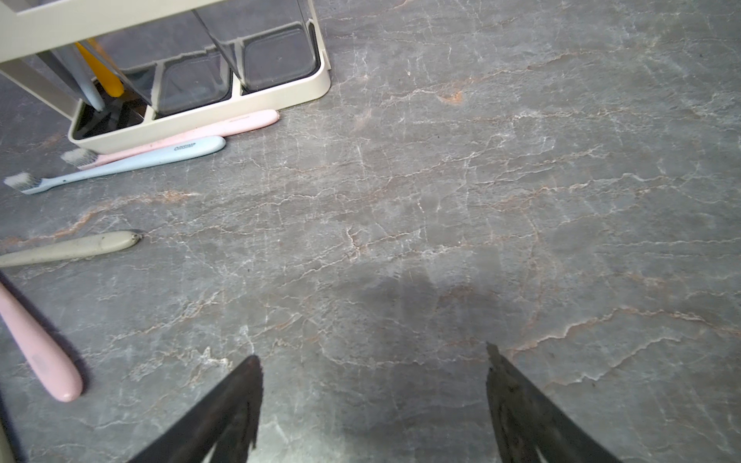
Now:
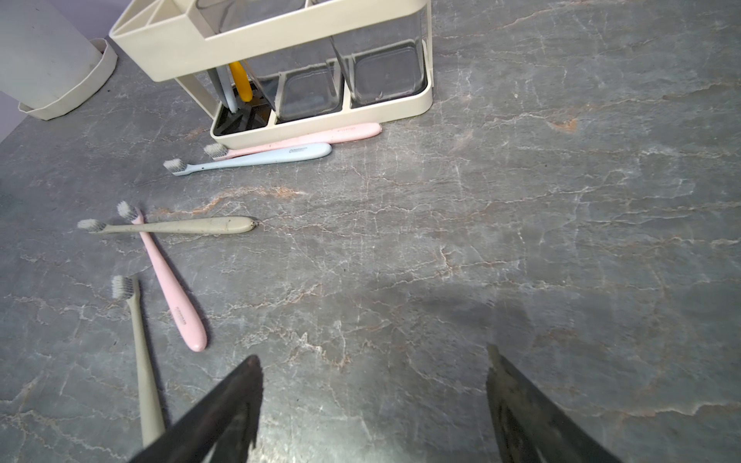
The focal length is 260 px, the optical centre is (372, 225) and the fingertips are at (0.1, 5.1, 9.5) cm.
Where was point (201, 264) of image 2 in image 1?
[70, 296]
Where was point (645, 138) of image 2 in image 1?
[517, 104]
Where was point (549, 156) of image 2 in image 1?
[441, 128]
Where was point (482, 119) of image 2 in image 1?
[379, 97]
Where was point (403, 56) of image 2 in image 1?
[294, 38]
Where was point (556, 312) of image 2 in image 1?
[455, 272]
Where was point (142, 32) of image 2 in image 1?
out of view
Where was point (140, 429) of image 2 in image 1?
out of view
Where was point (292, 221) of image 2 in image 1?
[185, 227]
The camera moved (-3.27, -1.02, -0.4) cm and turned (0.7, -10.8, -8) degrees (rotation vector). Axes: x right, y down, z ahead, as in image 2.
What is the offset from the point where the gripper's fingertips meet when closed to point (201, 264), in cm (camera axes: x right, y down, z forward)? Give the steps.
Same point in image 1: (70, 296)
Lens distortion: small
With the camera's turn undone = (70, 296) rotated by (-0.7, 10.8, 8) degrees = (159, 255)
Disparity in x = 159 − 201 = -42 px
Pixels from centre = 159 − 372 = -213 px
Depth = (focal length × move right − pixels from centre × move ahead) ÷ disparity = (260 × (-3.27) − (-213) × (-0.4)) ÷ (-42) = (-850.2 − 85.2) ÷ (-42) = -935.4 ÷ (-42) = 22.3 cm
Right of the camera = (x − centre x) × depth ÷ focal length = (201 − 372) × 22.3 ÷ 260 = -14.7 cm
Down from the camera = (y − centre y) × depth ÷ focal length = (264 − 225) × 22.3 ÷ 260 = 3.3 cm
Offset = (right, down, depth) − fingertips = (-14.7, 3.3, 22.3) − (0.1, 5.1, 9.5) = (-14.8, -1.8, 12.8) cm
Between the fingers? no
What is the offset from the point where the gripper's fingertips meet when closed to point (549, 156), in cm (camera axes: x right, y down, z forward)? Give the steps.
Same point in image 1: (441, 128)
Lens distortion: small
With the camera's turn undone = (441, 128) rotated by (-0.7, 10.8, 8) degrees = (510, 139)
Disparity in x = 510 − 549 = -39 px
Pixels from centre = 510 − 372 = 138 px
Depth = (focal length × move right − pixels from centre × move ahead) ÷ disparity = (260 × (-3.27) − 138 × (-0.4)) ÷ (-39) = (-850.2 − (-55.2)) ÷ (-39) = -795 ÷ (-39) = 20.4 cm
Right of the camera ≈ 13.9 cm
Down from the camera ≈ -5.0 cm
Offset = (right, down, depth) − fingertips = (13.9, -5.0, 20.4) − (0.1, 5.1, 9.5) = (13.8, -10.1, 10.9) cm
Between the fingers? no
